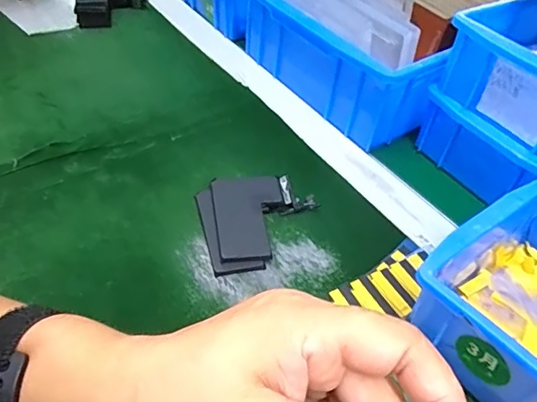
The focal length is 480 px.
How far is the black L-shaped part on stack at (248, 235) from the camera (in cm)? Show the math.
Edge pixels: (196, 205), (317, 205)
Real size ~ 8.8 cm
Size in pixels = 317 - 196 = 121 px
Depth = focal length * real size / size in pixels = 480 * 8.8 / 121 = 34.9 cm
